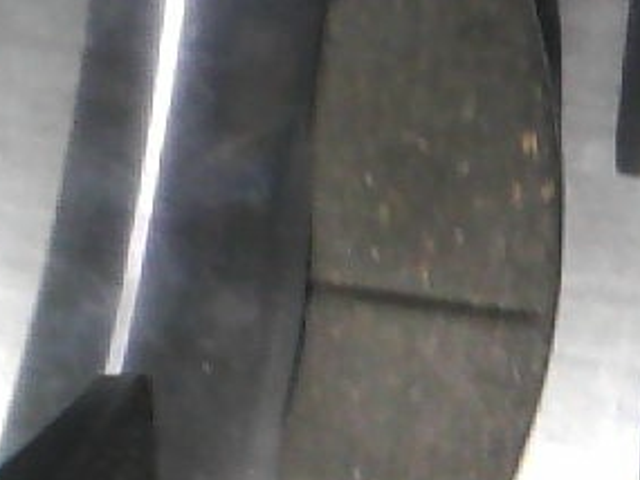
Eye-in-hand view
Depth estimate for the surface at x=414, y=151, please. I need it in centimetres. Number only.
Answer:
14.4
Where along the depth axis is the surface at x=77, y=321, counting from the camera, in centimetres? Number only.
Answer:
18.7
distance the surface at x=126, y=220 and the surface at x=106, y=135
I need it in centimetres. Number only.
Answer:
1.4
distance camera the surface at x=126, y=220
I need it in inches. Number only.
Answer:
7.1
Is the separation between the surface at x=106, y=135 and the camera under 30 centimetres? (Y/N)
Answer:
Y.
